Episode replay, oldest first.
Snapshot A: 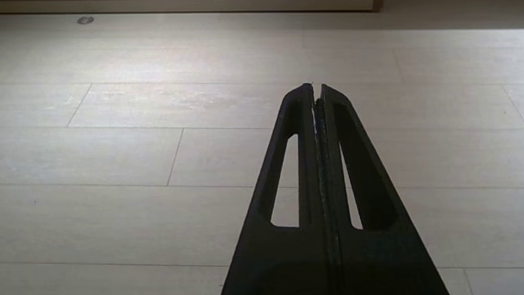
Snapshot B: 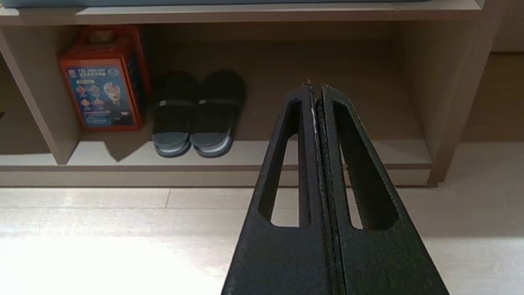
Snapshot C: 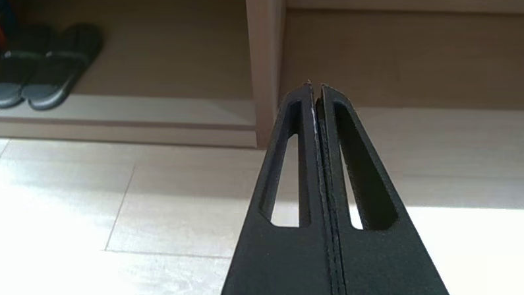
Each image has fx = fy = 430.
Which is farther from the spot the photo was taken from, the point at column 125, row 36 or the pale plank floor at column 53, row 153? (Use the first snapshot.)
the point at column 125, row 36
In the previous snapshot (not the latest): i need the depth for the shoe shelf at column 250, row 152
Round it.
0.9 meters
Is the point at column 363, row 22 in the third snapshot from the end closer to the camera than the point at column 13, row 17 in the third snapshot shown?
no
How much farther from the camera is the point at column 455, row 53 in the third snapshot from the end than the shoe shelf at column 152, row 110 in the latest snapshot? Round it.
0.4 meters
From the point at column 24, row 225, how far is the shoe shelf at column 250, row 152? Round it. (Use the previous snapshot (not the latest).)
0.5 meters
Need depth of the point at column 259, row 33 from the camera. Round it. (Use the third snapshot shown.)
0.7 meters
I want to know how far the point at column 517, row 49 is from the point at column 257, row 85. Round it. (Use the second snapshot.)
0.8 meters
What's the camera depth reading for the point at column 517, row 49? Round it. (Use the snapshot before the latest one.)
1.3 meters
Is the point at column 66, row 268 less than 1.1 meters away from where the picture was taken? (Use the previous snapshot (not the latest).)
yes
